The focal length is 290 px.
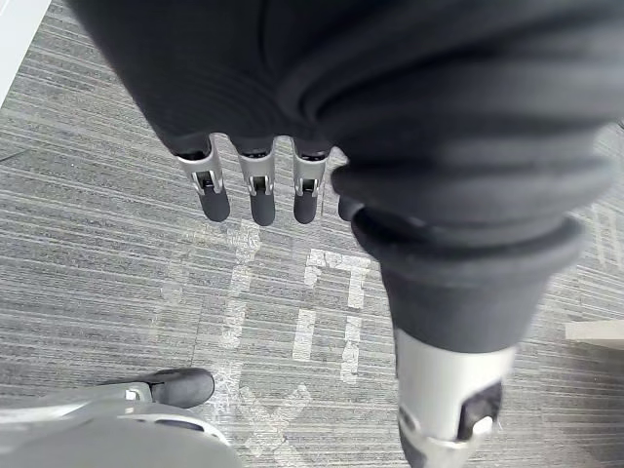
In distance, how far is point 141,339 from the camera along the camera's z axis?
554mm

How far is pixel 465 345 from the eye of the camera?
6.7cm

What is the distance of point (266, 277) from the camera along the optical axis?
0.660 metres

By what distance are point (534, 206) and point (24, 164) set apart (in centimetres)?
79.3

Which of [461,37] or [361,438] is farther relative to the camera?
[361,438]

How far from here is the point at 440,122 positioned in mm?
48

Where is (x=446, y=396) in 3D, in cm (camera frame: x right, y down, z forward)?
(3.1, 3.8, 7.3)

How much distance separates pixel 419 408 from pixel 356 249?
675 millimetres

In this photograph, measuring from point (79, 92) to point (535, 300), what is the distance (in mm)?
844

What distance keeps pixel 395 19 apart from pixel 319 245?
26.79 inches

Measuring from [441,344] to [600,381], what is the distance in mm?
1294

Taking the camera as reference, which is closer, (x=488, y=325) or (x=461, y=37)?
(x=461, y=37)

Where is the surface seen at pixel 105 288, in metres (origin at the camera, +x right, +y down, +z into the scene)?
(-0.404, 0.085, 0.552)

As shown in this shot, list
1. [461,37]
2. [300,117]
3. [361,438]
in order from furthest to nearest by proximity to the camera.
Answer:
[361,438] > [300,117] > [461,37]

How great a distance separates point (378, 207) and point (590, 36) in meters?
0.039

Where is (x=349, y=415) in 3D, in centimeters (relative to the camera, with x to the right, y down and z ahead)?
(6.1, 38.5, 65.9)

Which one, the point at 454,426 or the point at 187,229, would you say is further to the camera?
the point at 187,229

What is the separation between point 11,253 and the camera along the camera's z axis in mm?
515

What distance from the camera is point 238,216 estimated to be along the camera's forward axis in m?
0.666

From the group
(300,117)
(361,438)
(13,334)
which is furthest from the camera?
(361,438)

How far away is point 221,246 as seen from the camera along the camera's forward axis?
0.640m

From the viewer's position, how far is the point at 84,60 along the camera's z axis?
62.9 centimetres

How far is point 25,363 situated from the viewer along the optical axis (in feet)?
1.610
